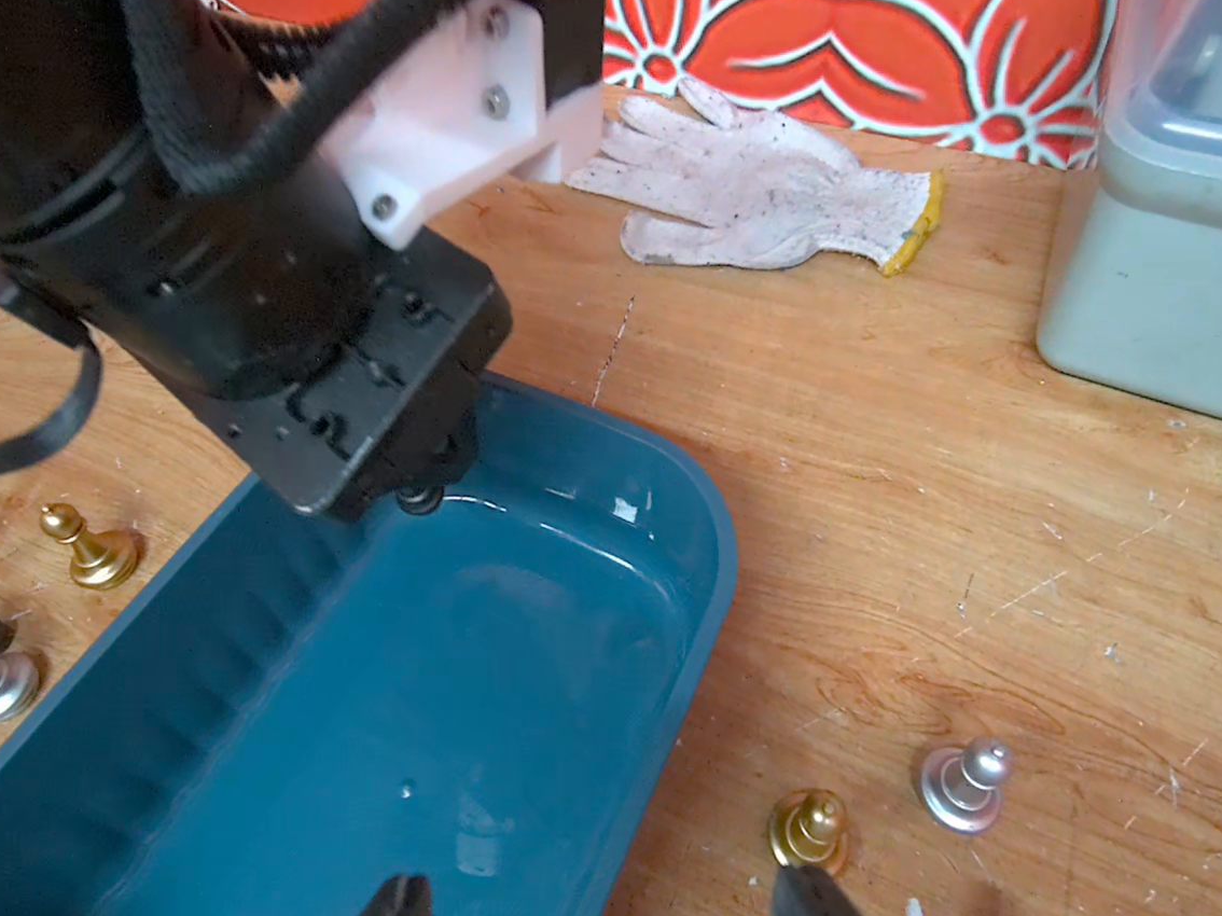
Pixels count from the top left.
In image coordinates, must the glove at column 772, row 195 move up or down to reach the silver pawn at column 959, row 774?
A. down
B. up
A.
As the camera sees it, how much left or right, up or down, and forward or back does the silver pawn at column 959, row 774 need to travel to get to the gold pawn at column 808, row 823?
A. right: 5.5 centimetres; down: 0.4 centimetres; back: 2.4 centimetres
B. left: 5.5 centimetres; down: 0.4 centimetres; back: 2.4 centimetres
B.
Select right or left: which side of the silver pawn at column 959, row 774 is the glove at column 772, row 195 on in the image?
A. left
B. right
A.
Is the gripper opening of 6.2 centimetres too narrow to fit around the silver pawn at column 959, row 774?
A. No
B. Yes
A.
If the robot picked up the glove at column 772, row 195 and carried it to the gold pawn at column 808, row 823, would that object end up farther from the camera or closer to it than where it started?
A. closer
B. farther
A.
